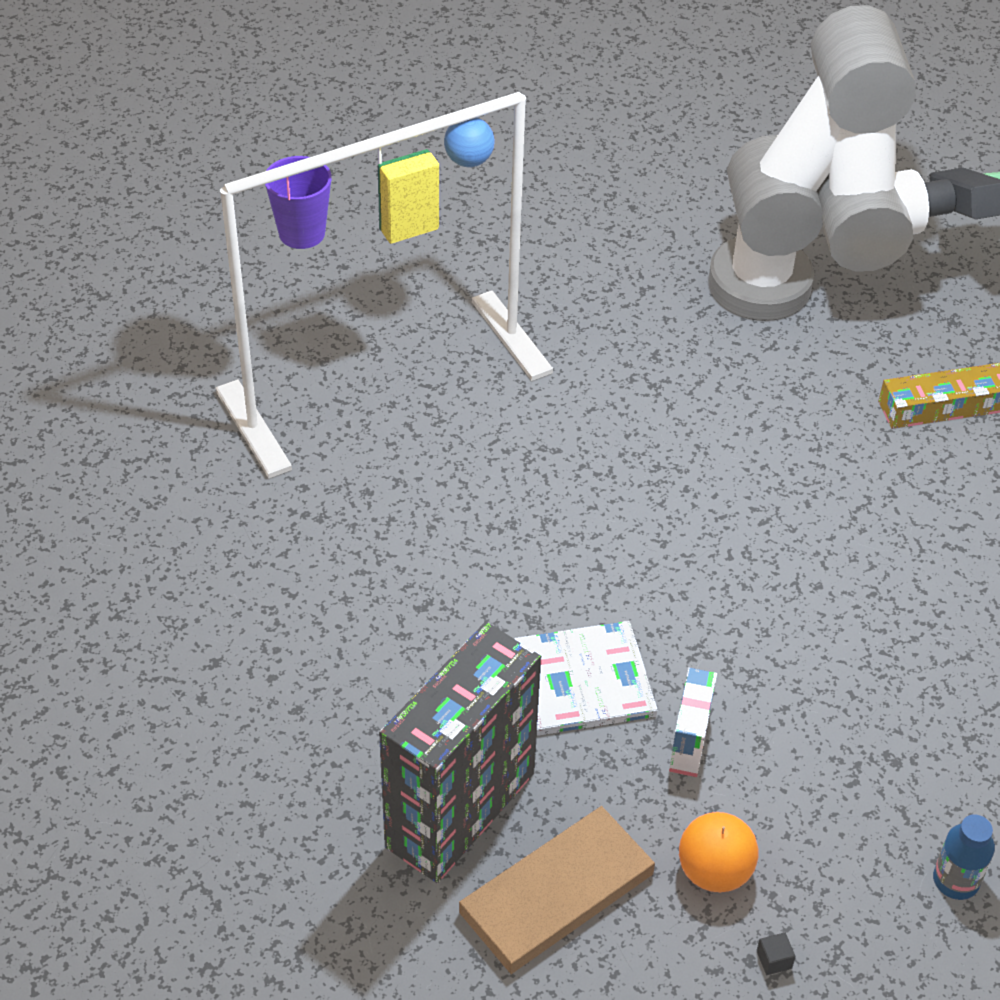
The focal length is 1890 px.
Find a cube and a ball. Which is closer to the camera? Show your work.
Cube: pixel (775, 953), depth ≈ 181.0 cm
Ball: pixel (469, 142), depth ≈ 209.4 cm
Compare the depths: 181.0 < 209.4
Answer: cube
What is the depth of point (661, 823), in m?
1.934
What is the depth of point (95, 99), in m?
2.701
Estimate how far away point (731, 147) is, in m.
2.659
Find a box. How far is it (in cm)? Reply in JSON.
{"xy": [459, 750], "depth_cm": 175.1}
